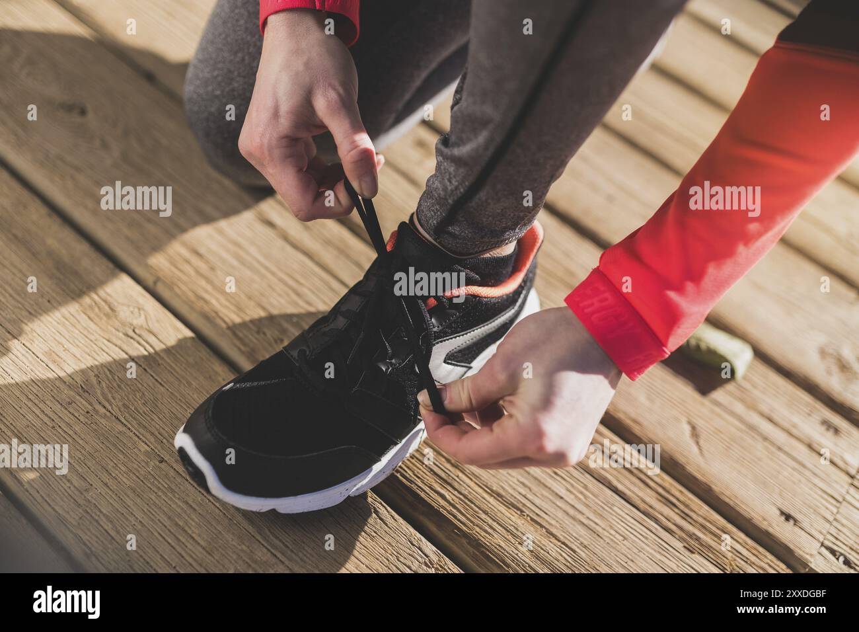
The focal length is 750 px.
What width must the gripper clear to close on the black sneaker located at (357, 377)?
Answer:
9.9 cm
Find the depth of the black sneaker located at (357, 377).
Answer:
46.1 cm
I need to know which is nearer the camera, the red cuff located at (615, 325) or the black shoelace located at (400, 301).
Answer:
the red cuff
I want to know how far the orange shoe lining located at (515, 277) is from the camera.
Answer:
48.8 cm
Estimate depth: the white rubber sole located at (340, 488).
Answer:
46.3 cm
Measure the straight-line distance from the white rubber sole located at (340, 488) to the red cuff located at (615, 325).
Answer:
19.8 cm
